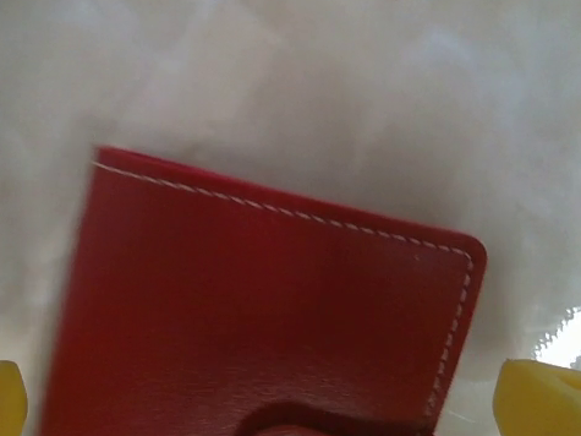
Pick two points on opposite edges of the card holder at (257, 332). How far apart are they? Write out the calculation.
Physical size ≈ 7.6 cm
Edge pixels: (63, 317), (448, 386)
Size in the image = √((448 − 63)² + (386 − 317)²) = 391 px
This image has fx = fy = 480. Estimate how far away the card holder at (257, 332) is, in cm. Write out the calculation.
Distance from the camera = focal length × physical size ÷ size in the image = 480 × 7.6 ÷ 391 = 9.3 cm
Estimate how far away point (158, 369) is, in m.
0.093
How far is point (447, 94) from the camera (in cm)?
9.8
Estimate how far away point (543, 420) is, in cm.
7.9
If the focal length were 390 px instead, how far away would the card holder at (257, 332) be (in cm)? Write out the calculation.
Distance from the camera = focal length × physical size ÷ size in the image = 390 × 7.6 ÷ 391 = 7.6 cm
